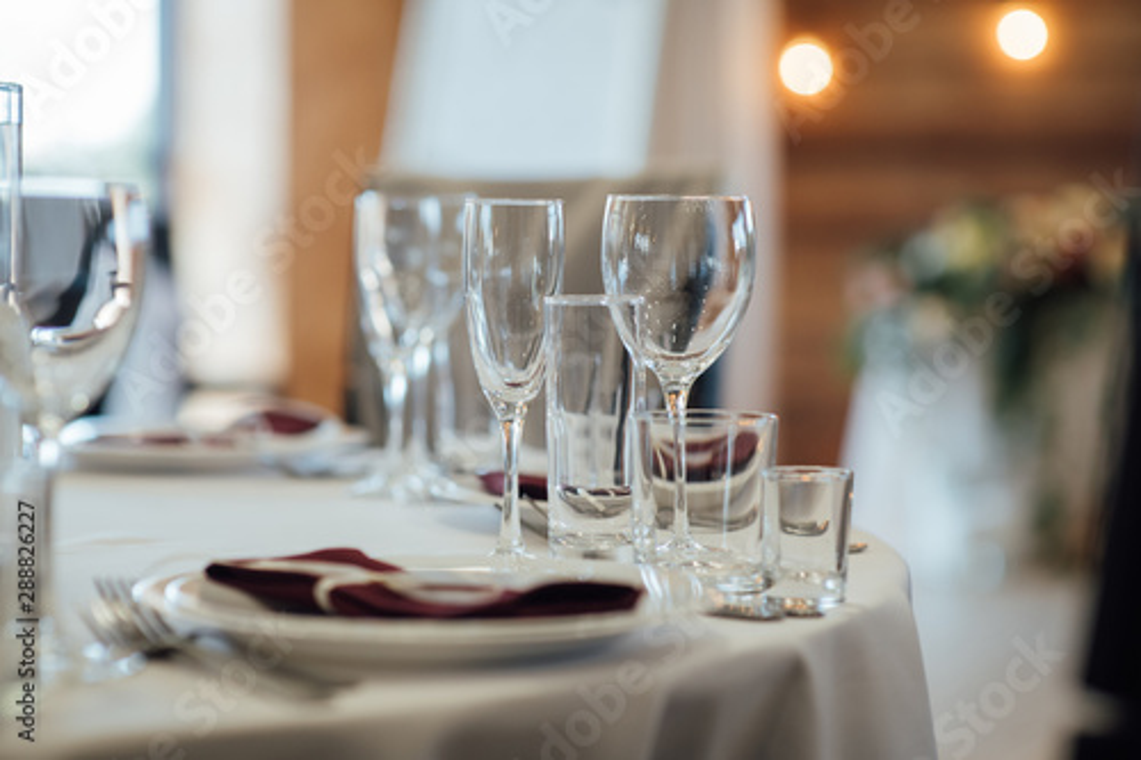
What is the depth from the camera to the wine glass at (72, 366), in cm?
132.2
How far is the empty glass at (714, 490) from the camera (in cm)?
141.5
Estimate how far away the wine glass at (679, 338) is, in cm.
147.9
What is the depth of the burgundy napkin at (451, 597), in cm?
129.6
